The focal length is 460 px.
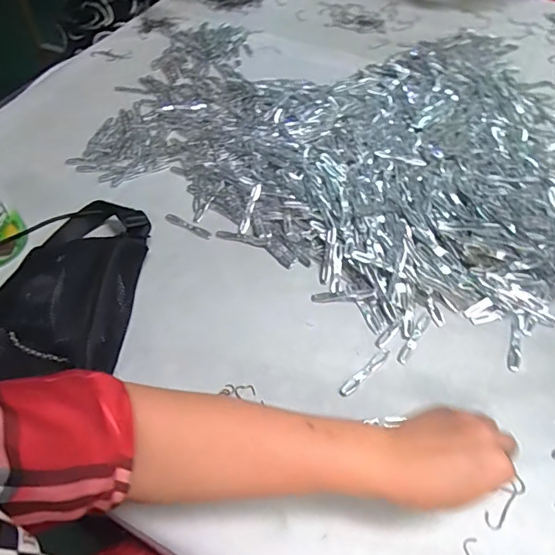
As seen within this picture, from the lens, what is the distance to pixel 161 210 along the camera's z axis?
0.599 m

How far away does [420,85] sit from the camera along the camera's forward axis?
29.62 inches

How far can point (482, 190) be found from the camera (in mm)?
600

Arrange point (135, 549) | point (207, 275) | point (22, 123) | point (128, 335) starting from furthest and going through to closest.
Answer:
point (22, 123)
point (207, 275)
point (128, 335)
point (135, 549)

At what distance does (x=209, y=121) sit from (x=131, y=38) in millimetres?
315

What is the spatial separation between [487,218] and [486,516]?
1.096ft

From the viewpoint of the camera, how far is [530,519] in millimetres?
386

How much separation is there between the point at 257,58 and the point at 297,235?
44.9 centimetres

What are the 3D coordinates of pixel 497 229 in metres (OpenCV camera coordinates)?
(0.261, -0.056, 0.547)

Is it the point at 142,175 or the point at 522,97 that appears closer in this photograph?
the point at 142,175

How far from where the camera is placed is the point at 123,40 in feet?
2.859

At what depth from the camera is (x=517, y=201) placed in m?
0.583

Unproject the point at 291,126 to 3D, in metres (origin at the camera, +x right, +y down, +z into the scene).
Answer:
(0.020, -0.222, 0.678)

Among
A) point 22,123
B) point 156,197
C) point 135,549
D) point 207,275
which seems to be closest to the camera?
point 135,549

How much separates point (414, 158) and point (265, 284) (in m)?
0.283

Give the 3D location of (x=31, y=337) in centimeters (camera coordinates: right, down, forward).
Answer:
(-22.5, 5.5, 42.3)

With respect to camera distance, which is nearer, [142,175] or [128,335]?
[128,335]

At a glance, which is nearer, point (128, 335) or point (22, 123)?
point (128, 335)

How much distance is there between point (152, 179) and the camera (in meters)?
0.644

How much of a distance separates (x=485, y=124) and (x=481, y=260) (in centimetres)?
28.8

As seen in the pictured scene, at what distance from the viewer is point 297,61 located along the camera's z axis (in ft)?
2.726

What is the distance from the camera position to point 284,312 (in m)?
0.506

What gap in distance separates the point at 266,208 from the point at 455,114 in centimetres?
35.0
